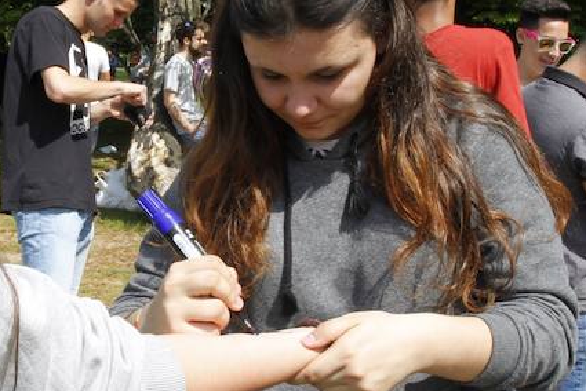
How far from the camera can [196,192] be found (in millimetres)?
1770

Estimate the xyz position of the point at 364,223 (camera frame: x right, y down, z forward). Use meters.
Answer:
(0.12, 0.05, 1.65)

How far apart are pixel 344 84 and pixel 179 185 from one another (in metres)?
0.41

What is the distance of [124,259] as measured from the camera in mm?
8276

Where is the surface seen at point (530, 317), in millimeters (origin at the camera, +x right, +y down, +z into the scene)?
(381, 197, 1584)

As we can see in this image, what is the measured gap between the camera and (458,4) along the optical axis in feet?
48.8

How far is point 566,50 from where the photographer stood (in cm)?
480

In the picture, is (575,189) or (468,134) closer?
(468,134)

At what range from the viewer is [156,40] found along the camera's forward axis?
1247 cm

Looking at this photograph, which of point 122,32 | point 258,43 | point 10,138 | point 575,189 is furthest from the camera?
point 122,32

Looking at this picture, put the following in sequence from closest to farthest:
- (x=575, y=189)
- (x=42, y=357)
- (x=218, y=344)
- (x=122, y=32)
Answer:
1. (x=42, y=357)
2. (x=218, y=344)
3. (x=575, y=189)
4. (x=122, y=32)

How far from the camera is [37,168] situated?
4.14m

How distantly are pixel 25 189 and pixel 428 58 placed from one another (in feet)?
9.18

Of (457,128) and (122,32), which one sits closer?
(457,128)

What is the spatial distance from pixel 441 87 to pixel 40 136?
281 centimetres

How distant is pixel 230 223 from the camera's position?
1699mm

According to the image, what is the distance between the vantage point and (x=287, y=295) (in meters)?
1.68

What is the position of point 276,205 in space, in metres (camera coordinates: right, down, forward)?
(-0.03, 0.02, 1.72)

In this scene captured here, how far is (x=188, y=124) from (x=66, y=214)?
3.43 m

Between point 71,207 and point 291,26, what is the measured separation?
2818 mm

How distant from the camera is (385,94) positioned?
5.53 feet

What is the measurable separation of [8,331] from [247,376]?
40 centimetres

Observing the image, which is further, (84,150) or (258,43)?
(84,150)
